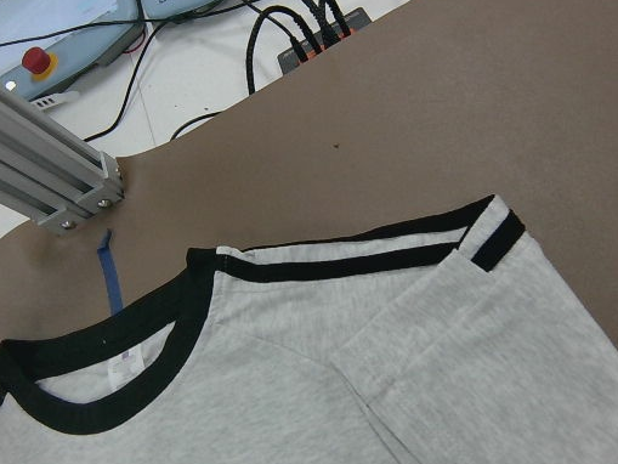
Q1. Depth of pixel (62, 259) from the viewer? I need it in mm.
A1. 432mm.

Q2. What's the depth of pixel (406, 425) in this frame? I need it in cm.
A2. 29.2cm.

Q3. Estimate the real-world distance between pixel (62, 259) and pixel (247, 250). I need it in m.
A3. 0.161m.

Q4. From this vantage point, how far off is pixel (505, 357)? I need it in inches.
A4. 11.1in.

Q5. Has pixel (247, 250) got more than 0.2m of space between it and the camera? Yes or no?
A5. Yes.

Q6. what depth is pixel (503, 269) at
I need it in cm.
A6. 28.1cm.

